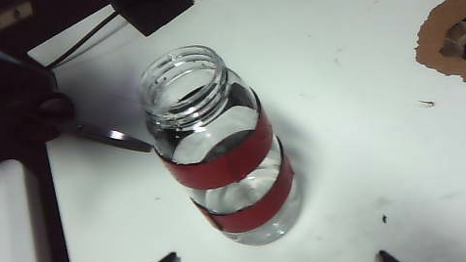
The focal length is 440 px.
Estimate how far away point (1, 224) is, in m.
0.383
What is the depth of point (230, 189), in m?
0.245
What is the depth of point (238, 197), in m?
0.252
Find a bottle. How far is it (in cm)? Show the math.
Position in the image: (217, 143)
Edges: (176, 179), (265, 114)
Size in the image = √((265 − 176)² + (179 − 114)²) = 110 px
True size ≈ 6.0 cm
Depth = focal length × true size ÷ size in the image = 440 × 6.0 ÷ 110 = 24.0 cm
